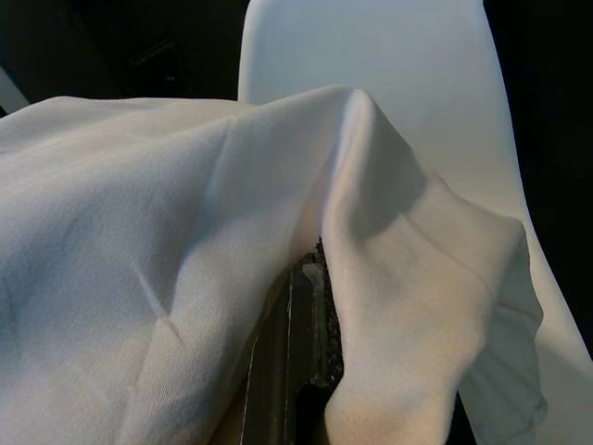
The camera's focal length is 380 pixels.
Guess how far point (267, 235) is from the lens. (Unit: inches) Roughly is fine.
4 in.

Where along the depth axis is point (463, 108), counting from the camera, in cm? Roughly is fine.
44 cm.

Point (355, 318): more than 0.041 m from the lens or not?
Yes.

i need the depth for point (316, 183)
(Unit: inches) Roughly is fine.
4 in.

